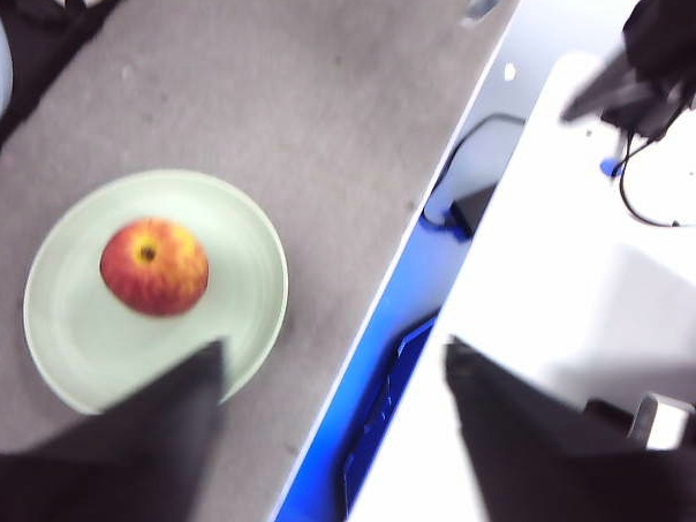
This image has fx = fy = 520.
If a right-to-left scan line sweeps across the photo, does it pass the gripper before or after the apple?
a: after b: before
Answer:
b
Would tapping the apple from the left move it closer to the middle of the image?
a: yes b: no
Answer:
a
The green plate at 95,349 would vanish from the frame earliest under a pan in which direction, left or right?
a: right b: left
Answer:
a
